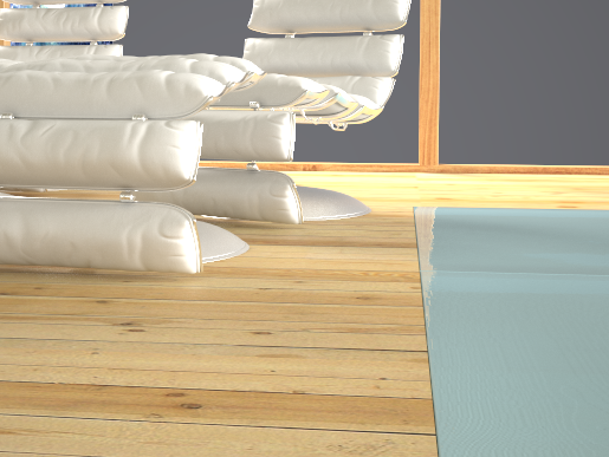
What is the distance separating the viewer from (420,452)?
1.08m

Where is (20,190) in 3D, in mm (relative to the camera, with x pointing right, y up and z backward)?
(-931, 124, -3406)

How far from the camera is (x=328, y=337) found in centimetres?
155

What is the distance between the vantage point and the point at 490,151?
173 inches

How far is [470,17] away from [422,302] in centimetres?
273

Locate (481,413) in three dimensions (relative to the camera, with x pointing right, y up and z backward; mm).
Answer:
(198, -206, -1201)

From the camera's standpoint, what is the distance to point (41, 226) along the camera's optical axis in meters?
1.96

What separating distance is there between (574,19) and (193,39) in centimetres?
159

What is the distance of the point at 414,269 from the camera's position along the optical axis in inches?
83.2

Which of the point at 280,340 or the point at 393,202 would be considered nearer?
the point at 280,340

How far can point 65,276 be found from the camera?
6.56ft

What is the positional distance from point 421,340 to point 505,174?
2.93 m

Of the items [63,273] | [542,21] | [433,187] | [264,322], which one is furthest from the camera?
[542,21]

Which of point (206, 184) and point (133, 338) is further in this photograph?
point (206, 184)

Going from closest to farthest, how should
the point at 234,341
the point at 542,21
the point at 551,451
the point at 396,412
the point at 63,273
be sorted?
the point at 551,451, the point at 396,412, the point at 234,341, the point at 63,273, the point at 542,21

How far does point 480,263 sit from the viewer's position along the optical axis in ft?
7.17

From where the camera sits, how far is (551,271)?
211cm

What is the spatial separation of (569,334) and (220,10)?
3128 millimetres

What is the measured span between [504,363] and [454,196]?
6.88ft

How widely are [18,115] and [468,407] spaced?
122 centimetres

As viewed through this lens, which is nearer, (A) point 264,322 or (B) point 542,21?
(A) point 264,322

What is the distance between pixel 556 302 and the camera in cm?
181

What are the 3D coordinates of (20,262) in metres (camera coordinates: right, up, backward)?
(-0.55, -0.07, -2.01)
